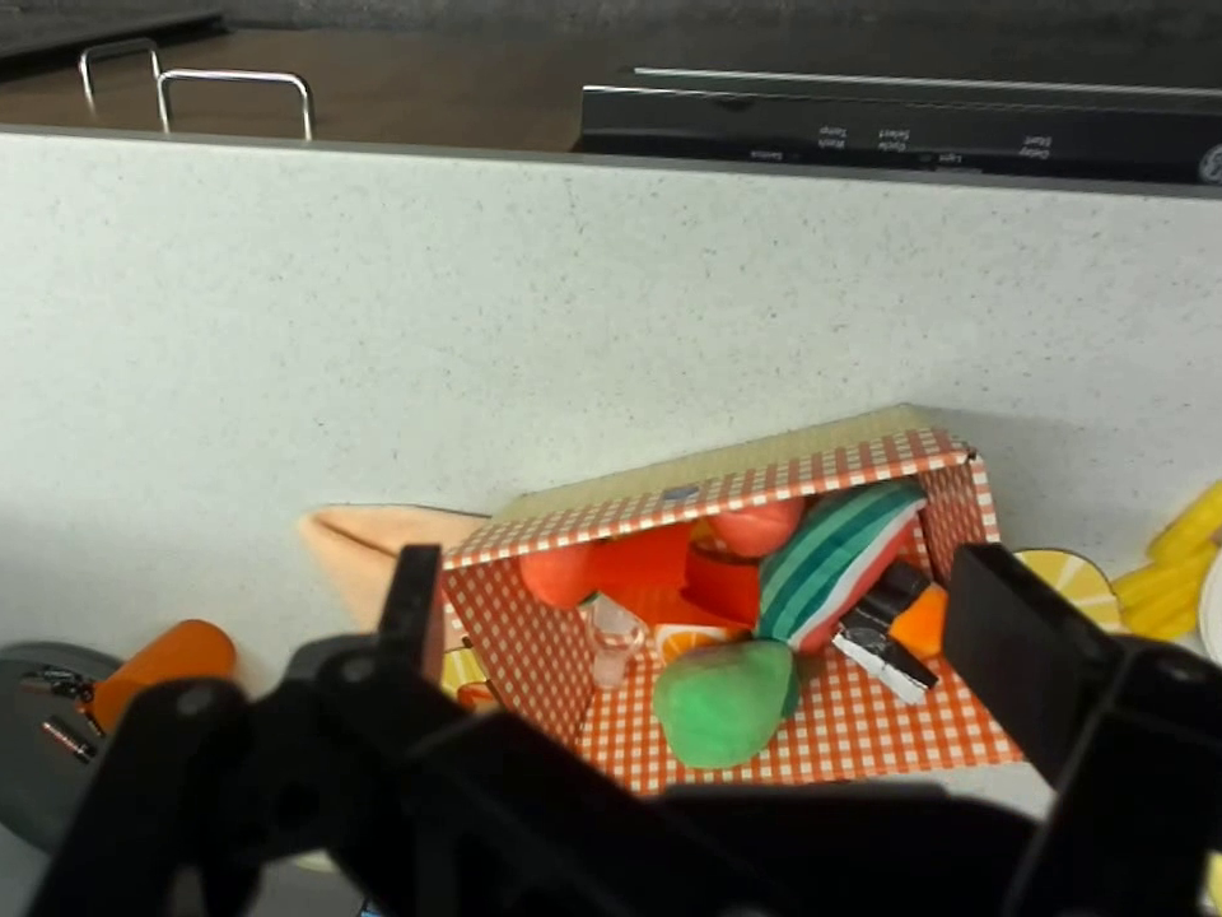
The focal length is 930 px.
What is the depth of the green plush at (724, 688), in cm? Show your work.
Actual span ~ 6.3 cm
Opposite edges: (716, 644), (740, 764)
Apparent span = sqrt((740 - 716)**2 + (764 - 644)**2) = 122 px
Depth = focal length * actual span / apparent span = 930 * 6.3 / 122 = 48.0 cm
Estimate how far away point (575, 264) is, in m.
0.49
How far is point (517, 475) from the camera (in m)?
0.57
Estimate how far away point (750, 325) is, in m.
0.49
